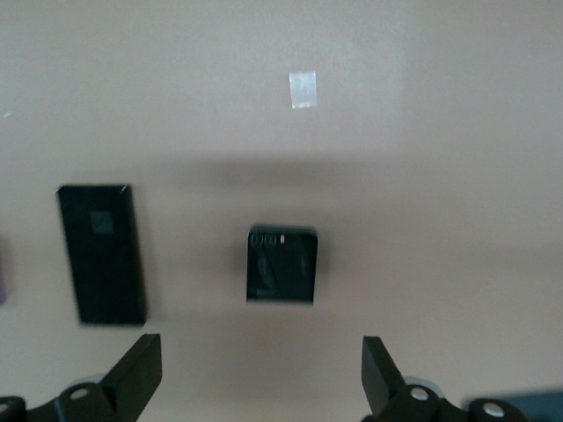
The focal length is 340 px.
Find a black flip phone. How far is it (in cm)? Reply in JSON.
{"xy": [97, 213], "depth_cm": 34.0}
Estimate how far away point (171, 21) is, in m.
0.299
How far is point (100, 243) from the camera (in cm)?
34.9
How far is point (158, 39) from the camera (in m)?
0.303
